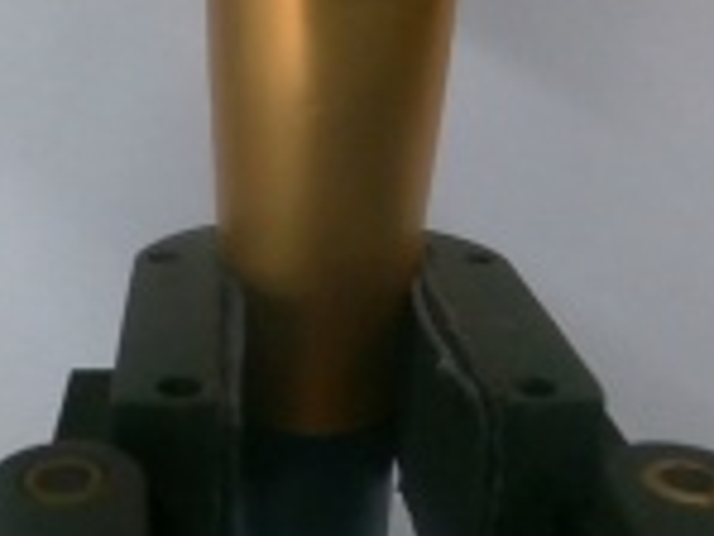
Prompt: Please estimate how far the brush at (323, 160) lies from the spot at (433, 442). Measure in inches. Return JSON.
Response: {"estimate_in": 0.9}

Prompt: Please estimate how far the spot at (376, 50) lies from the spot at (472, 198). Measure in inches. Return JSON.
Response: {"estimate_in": 4.4}

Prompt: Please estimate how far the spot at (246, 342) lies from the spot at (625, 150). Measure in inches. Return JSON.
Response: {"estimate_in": 4.6}

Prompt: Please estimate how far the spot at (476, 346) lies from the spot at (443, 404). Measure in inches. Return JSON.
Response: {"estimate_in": 0.2}

